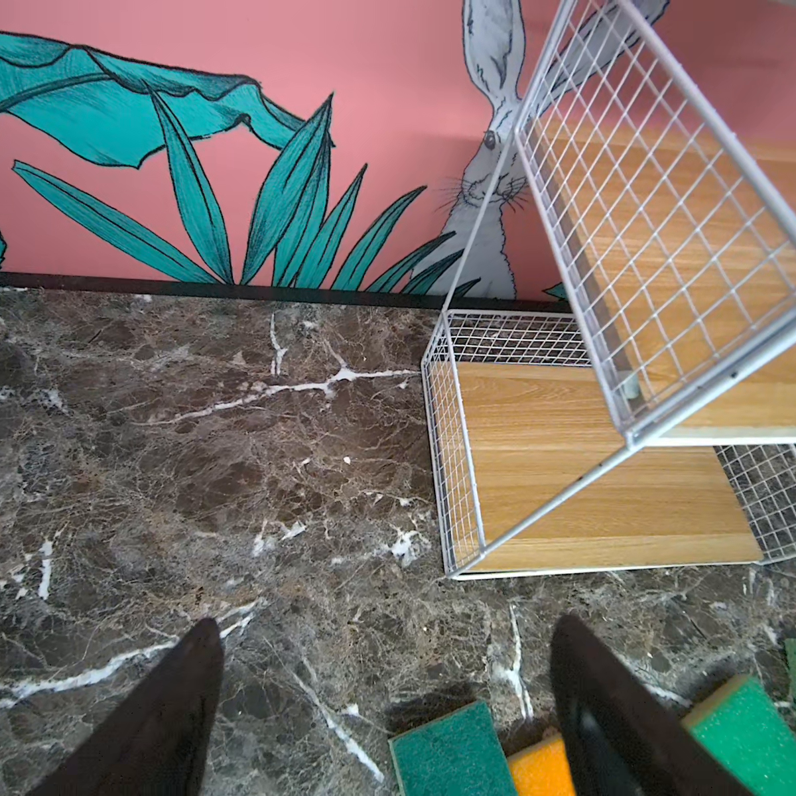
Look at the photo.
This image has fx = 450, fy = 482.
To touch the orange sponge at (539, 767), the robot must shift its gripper 4.2 inches to the right, 10.1 inches down and 3.8 inches forward.
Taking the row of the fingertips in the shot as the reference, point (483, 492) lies above it.
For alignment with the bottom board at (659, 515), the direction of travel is right.
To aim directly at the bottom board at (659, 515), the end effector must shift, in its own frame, down.
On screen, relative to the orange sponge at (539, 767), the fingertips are higher.
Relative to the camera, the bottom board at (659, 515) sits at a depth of 16.1 inches.
